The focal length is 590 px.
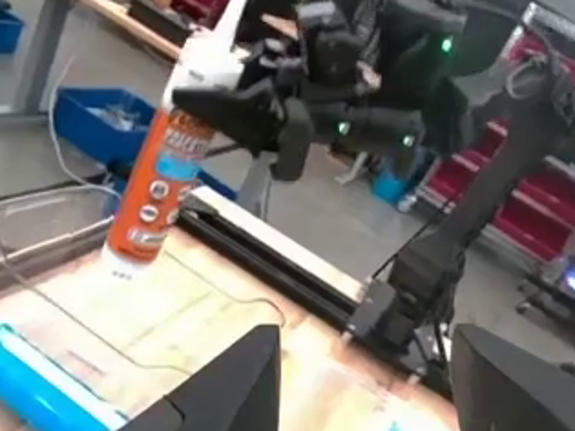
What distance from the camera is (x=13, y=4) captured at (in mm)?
3848

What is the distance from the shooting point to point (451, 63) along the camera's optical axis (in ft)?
1.577

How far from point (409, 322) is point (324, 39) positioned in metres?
0.461

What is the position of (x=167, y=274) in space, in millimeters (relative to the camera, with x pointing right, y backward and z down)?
(-152, -755, 76)

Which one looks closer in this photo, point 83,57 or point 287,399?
point 287,399

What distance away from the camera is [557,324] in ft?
13.753

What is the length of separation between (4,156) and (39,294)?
2.346m

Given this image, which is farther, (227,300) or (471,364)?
(227,300)

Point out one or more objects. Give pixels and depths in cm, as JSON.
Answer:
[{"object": "orange sealant tube", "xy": [150, 192], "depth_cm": 50.5}]

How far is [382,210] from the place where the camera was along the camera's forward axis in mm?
4459

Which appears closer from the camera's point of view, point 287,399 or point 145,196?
point 145,196

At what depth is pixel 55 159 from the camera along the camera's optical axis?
2.873 metres

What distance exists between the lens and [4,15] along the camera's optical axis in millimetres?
3540

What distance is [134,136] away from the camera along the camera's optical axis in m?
2.992

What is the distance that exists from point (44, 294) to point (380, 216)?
383.6 cm

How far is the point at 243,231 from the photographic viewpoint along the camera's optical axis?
926 mm

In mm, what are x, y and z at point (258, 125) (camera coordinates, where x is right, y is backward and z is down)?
(-22, -468, -70)

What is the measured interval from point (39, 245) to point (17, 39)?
3.512 meters
